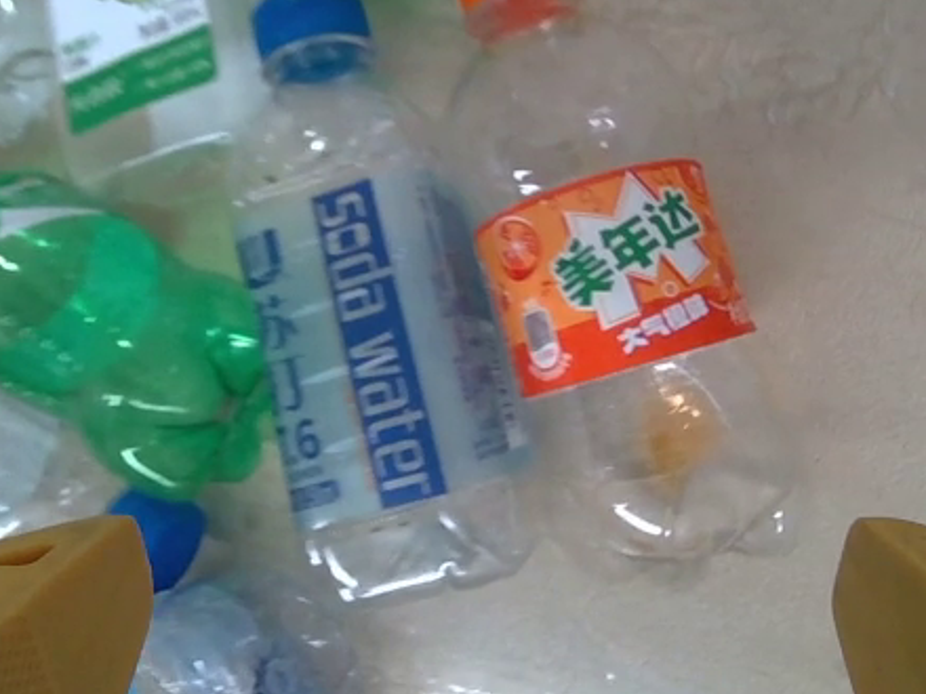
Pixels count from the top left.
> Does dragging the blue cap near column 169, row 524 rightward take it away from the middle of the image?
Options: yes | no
no
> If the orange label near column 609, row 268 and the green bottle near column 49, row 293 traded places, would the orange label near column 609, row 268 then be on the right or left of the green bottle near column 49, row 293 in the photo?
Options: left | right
left
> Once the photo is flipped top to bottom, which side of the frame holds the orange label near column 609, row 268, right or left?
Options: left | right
right
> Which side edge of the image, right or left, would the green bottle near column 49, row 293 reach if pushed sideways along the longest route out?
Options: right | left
right
